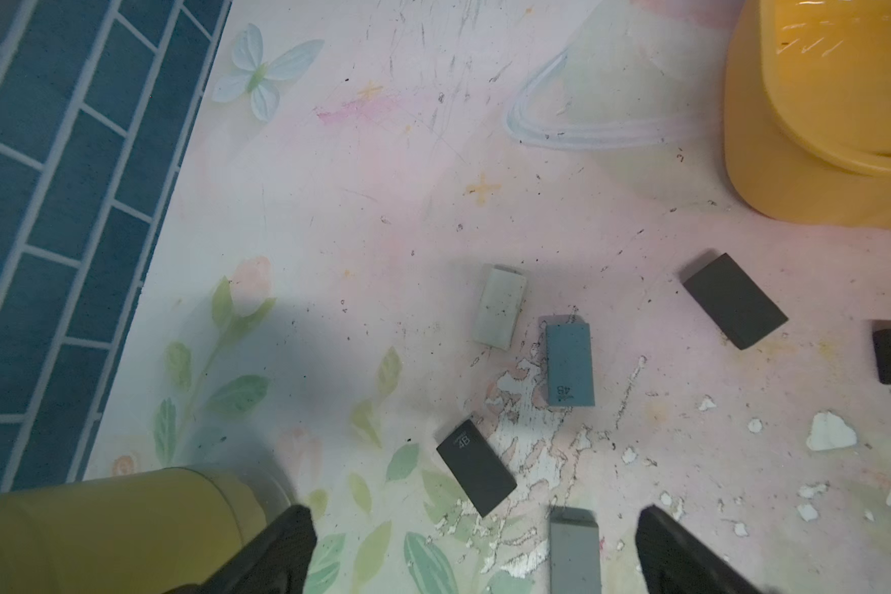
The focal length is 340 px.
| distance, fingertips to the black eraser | 16.9 cm |
